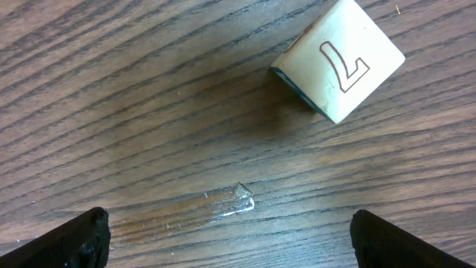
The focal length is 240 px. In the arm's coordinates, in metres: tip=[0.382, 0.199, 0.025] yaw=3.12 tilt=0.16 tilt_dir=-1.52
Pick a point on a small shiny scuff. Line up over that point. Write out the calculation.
Small shiny scuff: pixel (231, 202)
Where the gripper would land: (236, 184)
Offset right in the image ~ -0.003 m
Offset up in the image ~ -0.010 m
Image right, in the arm's axes = (cos(yaw), sin(yaw)) = (cos(3.12), sin(3.12)) = (-1.000, 0.022)
Image up, in the arm's axes = (-sin(yaw), cos(yaw)) = (-0.022, -1.000)
Move = offset right * image right + offset up * image up = -0.003 * (-1.000, 0.022) + (-0.010) * (-0.022, -1.000) = (0.003, 0.010) m
Target = tip + move = (0.382, 0.199) + (0.003, 0.010) = (0.385, 0.209) m
Distance to move = sqrt(0.003**2 + 0.010**2) = 0.010 m
Lined up before the move (within 0.02 m)? 0.010 < 0.02, so yes
